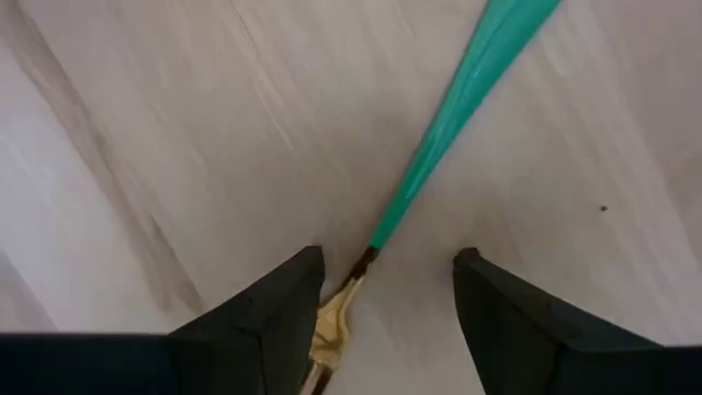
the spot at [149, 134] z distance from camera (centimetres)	8.9
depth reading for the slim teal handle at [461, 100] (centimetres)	8.6
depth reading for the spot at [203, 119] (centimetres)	8.8
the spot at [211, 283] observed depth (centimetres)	9.5
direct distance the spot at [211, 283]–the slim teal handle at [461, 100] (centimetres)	8.0
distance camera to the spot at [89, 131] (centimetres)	8.9
